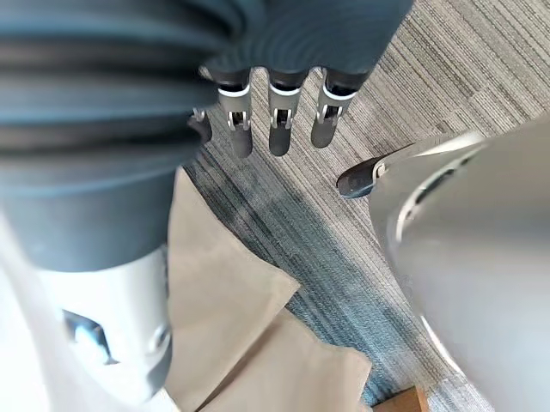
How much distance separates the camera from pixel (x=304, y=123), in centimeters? Estimated at 56.5cm.
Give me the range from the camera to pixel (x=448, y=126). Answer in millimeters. 495mm, roughly.
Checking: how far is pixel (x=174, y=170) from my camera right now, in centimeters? Somewhere near 6.0cm.
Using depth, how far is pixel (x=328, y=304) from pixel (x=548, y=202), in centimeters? My estimate is 55.6cm.
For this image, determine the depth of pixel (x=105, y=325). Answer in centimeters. 6.3cm, roughly.
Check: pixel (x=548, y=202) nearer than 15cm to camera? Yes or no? Yes
